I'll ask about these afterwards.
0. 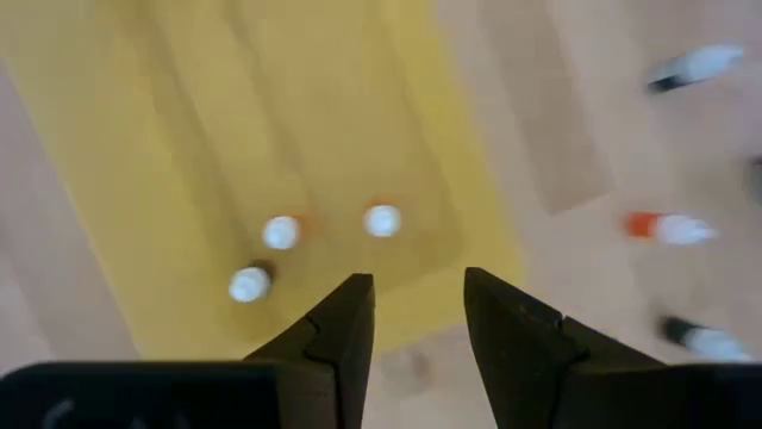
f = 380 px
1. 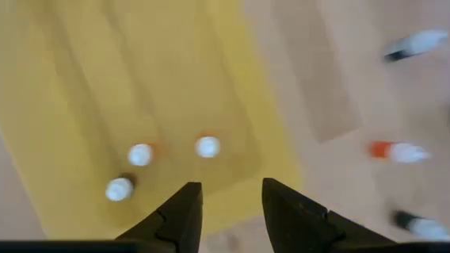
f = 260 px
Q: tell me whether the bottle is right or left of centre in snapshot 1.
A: Right
